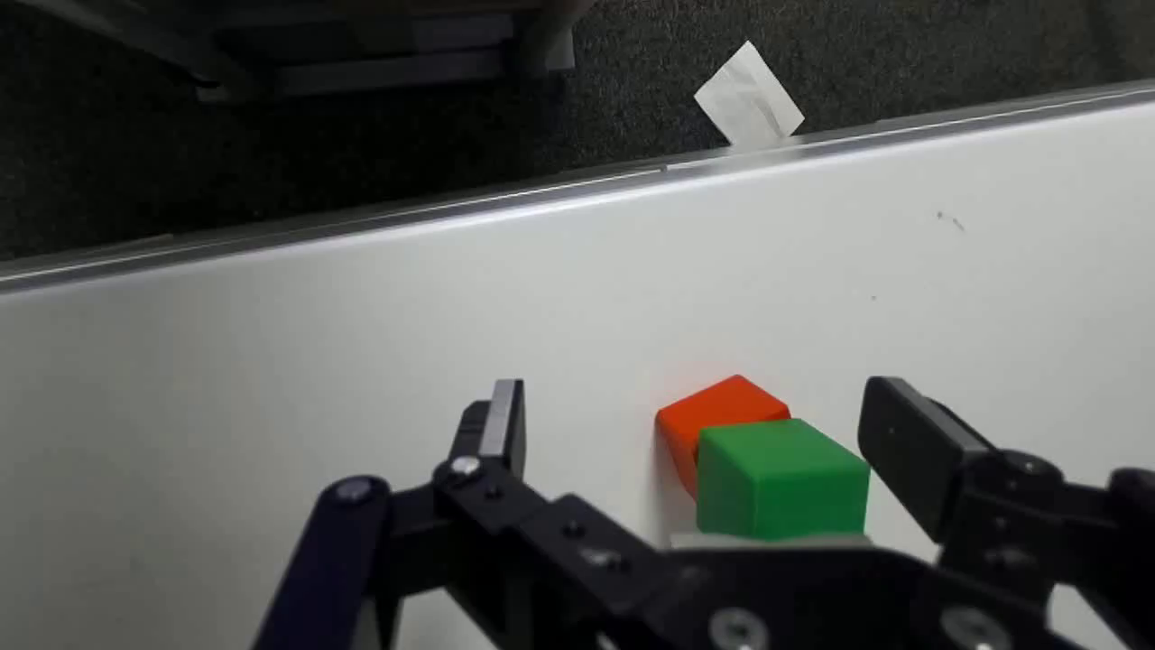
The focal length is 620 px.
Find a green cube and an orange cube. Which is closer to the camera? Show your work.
Green cube: pixel (783, 481), depth ≈ 22.7 cm
Orange cube: pixel (732, 403), depth ≈ 30.0 cm
Depths: 22.7 < 30.0
Closer to the camera: green cube
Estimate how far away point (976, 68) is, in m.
1.26
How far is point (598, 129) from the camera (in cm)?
113.5
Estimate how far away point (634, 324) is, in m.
0.31
